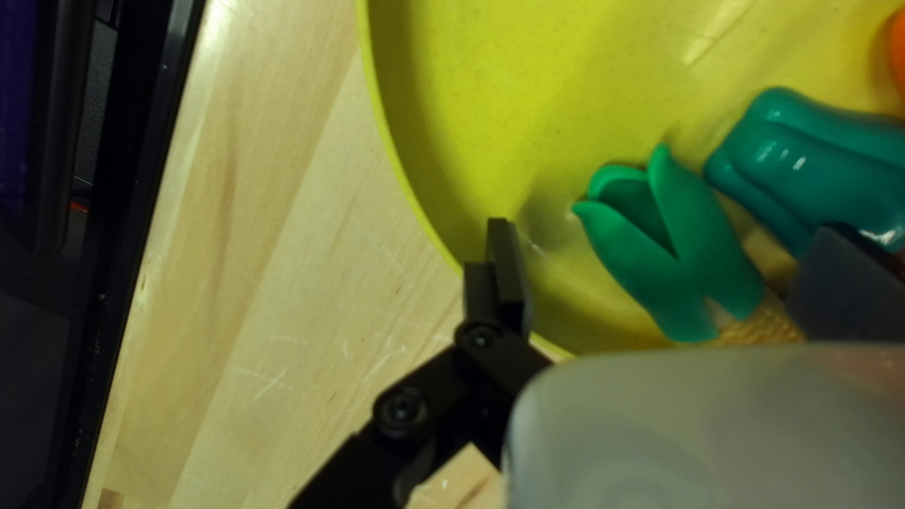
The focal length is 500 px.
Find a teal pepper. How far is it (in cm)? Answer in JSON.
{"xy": [815, 164], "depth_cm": 13.9}
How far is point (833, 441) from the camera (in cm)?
6.4
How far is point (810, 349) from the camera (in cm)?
7.8
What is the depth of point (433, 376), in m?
0.100
